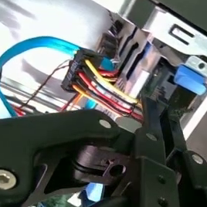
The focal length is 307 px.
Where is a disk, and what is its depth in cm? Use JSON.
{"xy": [189, 79], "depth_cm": 15.9}
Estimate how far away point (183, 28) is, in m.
0.139
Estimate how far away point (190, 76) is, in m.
0.160
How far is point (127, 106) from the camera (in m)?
0.164
